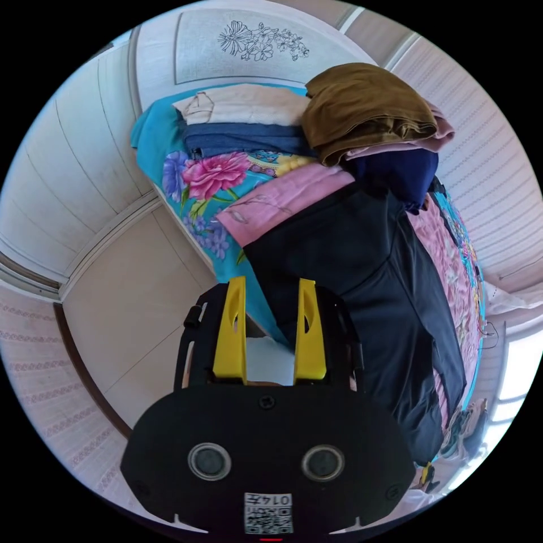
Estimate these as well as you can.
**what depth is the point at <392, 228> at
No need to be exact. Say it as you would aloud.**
twenty-six centimetres

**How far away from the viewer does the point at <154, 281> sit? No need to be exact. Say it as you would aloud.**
seventy-two centimetres

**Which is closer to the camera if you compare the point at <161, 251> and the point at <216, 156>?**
the point at <216, 156>

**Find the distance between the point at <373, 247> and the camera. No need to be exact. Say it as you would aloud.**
twenty-two centimetres

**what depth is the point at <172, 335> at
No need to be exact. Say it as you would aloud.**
sixty-eight centimetres

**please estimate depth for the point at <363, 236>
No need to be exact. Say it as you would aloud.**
twenty-three centimetres

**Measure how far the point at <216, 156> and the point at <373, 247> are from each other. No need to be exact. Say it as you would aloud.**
thirty-two centimetres

